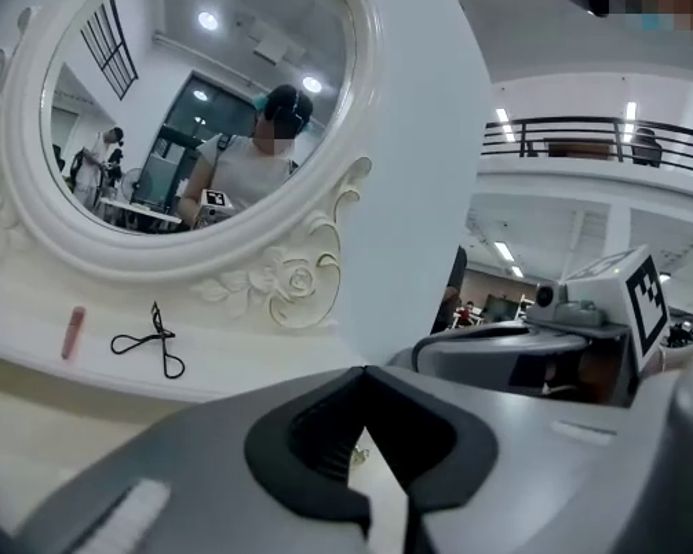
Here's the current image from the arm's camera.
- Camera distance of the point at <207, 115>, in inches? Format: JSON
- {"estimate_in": 8.3}
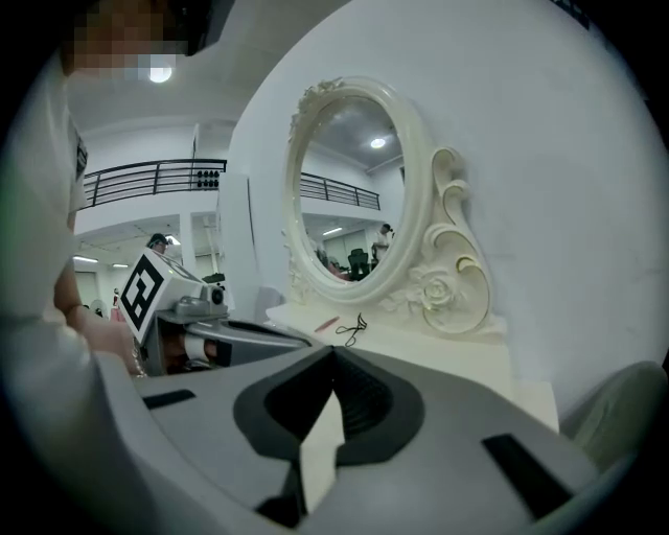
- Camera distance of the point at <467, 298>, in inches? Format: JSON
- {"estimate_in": 8.3}
